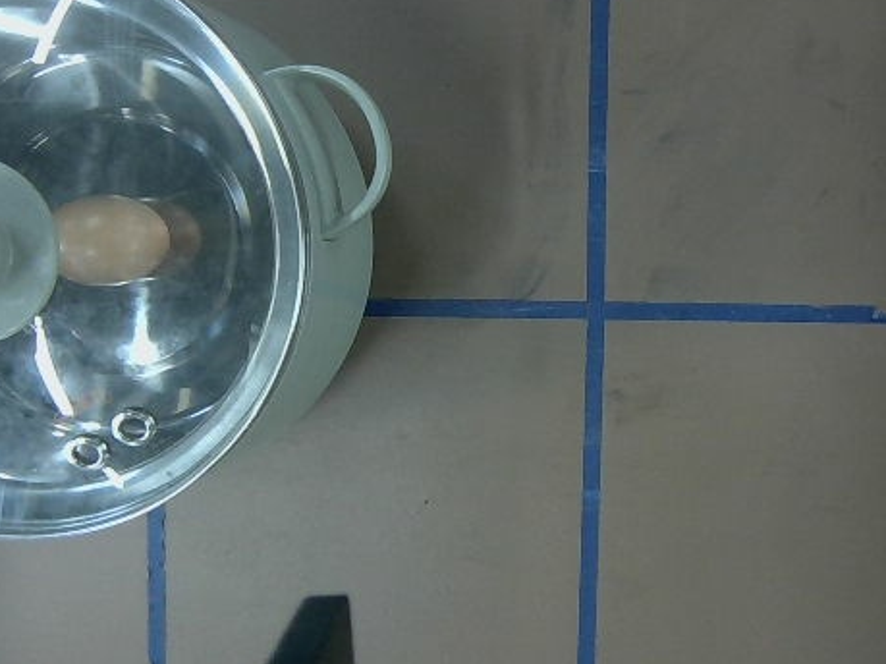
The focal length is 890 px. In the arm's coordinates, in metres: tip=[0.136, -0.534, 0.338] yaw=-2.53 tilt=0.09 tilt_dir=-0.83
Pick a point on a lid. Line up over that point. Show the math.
Lid: pixel (118, 251)
Spot straight below the gripper: (582, 383)
Error right in the image ≈ -0.217 m
Error up in the image ≈ 0.074 m
Image right, in the arm's axes = (cos(yaw), sin(yaw)) = (cos(-2.53), sin(-2.53)) = (-0.819, -0.574)
Image up, in the arm's axes = (-sin(yaw), cos(yaw)) = (0.574, -0.819)
Move = error right × image right + error up × image up = -0.217 × (-0.819, -0.574) + 0.074 × (0.574, -0.819) = (0.220, 0.064) m
New position = tip + move = (0.136, -0.534) + (0.220, 0.064) = (0.356, -0.470) m
Distance to move = √(0.220² + 0.064²) = 0.229 m
Lined up to begin with (within 0.02 m)? 0.229 ≥ 0.02, so no
